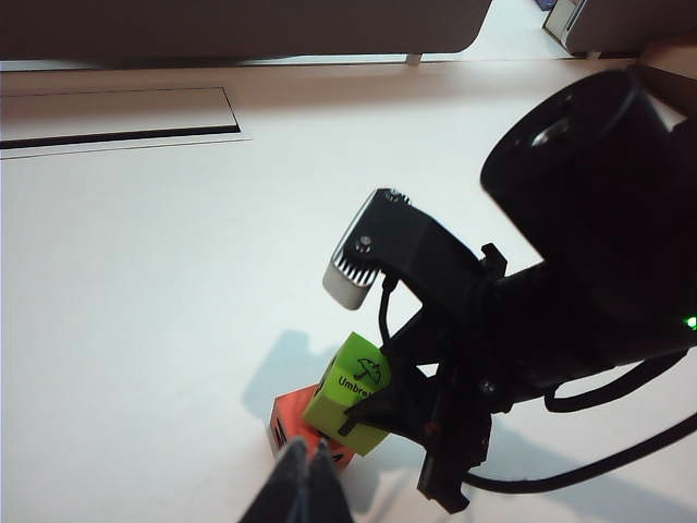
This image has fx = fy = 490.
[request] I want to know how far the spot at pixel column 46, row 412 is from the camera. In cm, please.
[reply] approximately 37.4 centimeters
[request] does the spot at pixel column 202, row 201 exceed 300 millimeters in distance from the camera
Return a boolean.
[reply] true
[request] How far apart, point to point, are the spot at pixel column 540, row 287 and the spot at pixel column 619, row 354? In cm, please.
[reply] approximately 4.4 centimeters
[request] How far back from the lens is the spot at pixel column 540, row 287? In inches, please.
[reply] approximately 9.2 inches
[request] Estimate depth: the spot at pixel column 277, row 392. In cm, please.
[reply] approximately 42.0 centimeters
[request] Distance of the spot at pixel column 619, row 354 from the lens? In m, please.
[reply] approximately 0.211 meters
